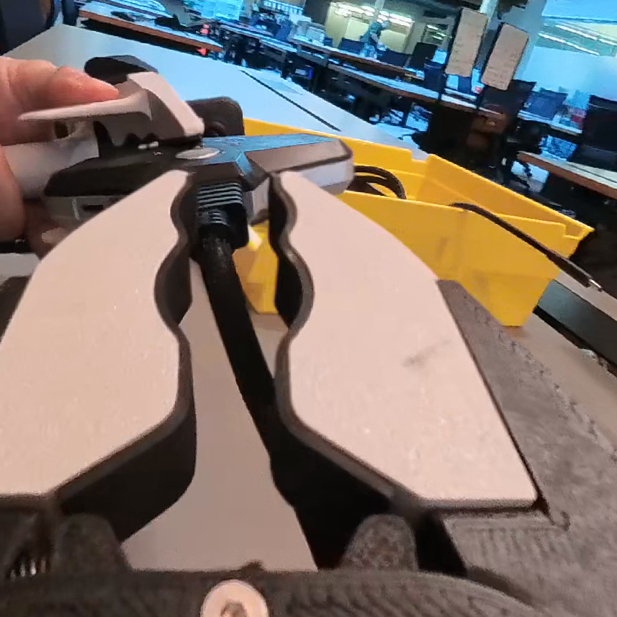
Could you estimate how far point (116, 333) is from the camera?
0.270 ft

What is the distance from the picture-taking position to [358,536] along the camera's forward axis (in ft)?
0.215

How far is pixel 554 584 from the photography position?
0.065 m

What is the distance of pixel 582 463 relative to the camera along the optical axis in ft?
0.249

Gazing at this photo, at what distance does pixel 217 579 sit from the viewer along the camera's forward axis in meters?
0.057

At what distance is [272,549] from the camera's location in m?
0.247

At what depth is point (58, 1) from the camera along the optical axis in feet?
10.249
